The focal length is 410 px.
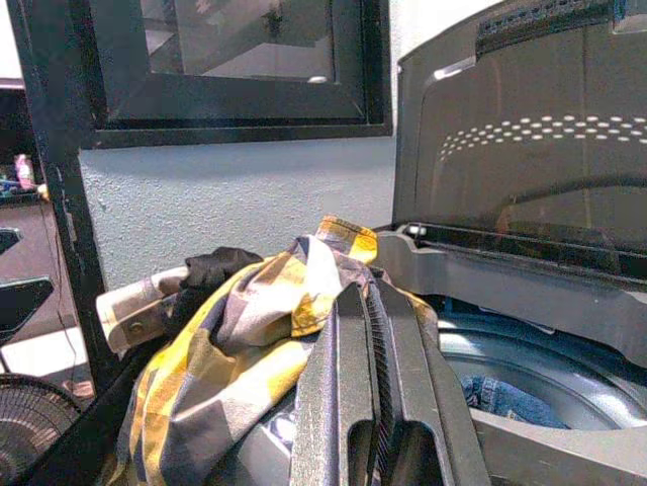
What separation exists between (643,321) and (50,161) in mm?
692

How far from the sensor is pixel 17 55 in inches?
19.13

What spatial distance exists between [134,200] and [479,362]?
0.536 m

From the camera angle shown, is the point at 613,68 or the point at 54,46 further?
the point at 54,46

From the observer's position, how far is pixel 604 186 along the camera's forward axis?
1.402 ft

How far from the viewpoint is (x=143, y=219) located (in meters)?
0.595

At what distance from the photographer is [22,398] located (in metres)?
0.725

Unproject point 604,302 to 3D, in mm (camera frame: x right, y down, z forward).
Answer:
(283, 66, 411)

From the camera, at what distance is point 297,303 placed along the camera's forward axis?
313 mm

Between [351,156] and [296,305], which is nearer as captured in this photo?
[296,305]

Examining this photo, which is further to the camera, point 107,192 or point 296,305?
point 107,192

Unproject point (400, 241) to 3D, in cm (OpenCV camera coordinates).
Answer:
(11.2, 0.6, 60.2)

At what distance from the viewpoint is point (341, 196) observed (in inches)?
31.41

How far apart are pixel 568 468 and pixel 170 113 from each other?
2.041 ft

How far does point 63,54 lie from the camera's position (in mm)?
512

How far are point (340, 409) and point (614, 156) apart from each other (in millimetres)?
469

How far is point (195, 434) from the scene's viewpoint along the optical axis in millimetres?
272

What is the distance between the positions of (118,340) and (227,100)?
0.442 m

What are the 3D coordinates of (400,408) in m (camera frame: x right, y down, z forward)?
(0.013, 0.029, 0.069)

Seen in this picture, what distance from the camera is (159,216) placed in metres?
0.609

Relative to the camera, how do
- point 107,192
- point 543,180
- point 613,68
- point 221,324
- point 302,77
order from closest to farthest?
point 221,324
point 613,68
point 543,180
point 107,192
point 302,77

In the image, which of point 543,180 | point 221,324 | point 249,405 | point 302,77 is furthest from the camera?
point 302,77

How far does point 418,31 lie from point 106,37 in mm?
560
